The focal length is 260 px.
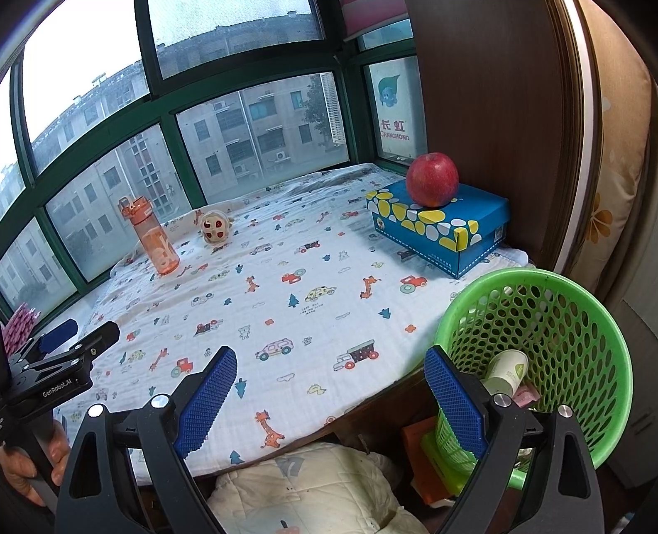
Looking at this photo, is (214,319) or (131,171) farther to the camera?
(131,171)

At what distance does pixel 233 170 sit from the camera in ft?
2.590

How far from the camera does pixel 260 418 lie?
247 millimetres

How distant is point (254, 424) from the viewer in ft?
0.790

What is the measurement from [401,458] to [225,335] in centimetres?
50.5

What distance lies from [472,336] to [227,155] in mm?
844

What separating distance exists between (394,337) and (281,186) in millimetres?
704

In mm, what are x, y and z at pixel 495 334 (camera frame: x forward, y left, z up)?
(323, -255, -100)

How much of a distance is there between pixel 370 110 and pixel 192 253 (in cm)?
78.0

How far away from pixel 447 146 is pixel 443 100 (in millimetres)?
97

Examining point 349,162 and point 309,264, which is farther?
point 349,162

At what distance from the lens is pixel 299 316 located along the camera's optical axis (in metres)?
0.375

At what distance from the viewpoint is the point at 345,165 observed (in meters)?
0.955

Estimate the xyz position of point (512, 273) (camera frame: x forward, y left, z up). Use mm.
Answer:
(268, -237, -5)

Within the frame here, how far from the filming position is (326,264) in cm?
46.6

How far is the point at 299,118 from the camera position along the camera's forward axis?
79.3 centimetres

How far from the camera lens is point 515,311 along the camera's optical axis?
297 mm

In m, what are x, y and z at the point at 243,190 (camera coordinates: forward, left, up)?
(0.841, 0.299, 0.274)

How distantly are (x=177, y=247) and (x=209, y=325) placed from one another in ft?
1.448

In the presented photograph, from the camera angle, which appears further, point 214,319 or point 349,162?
point 349,162

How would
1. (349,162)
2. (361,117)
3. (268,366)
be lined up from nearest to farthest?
(268,366), (361,117), (349,162)

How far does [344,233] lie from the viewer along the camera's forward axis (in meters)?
0.541

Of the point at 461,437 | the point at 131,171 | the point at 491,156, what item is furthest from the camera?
the point at 131,171
